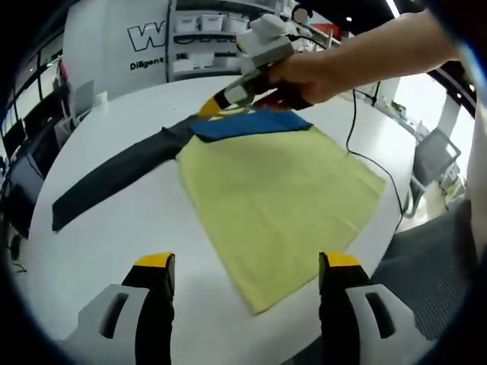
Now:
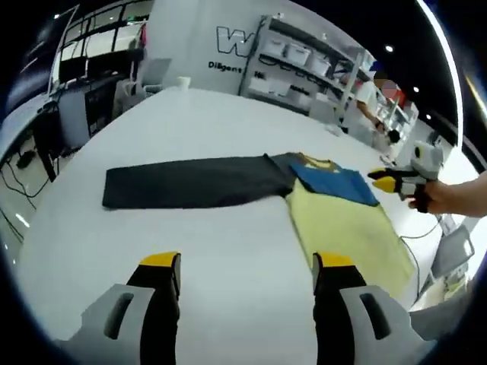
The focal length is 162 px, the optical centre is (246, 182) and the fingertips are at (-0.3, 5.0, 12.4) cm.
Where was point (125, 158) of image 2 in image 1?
[62, 188]
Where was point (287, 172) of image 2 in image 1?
[185, 134]
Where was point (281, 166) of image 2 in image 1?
[178, 131]
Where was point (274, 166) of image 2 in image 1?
[171, 134]
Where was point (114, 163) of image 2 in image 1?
[56, 196]
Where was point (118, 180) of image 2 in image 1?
[59, 206]
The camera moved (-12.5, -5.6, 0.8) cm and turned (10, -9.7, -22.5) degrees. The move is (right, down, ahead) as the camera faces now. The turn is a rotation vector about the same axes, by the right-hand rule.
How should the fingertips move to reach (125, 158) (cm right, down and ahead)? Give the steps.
Match in image 1: (62, 188)
Lens distortion: too large to triangulate
Depth by eye ≈ 23.5 cm
Right of the camera ≈ -22.4 cm
Down from the camera ≈ -4.4 cm
From the fingertips = (right, down, depth) - fingertips = (-22.4, -4.4, 23.5) - (-0.3, 5.0, 12.4) = (-22.1, -9.4, 11.1) cm
Would the fingertips close on that exact spot? no
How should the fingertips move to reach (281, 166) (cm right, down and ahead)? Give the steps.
Match in image 1: (178, 131)
Lens distortion: too large to triangulate
Depth by eye ≈ 34.8 cm
Right of the camera ≈ 7.7 cm
Down from the camera ≈ -3.6 cm
From the fingertips = (right, down, depth) - fingertips = (7.7, -3.6, 34.8) - (-0.3, 5.0, 12.4) = (8.0, -8.6, 22.4) cm
Would the fingertips close on that exact spot? no
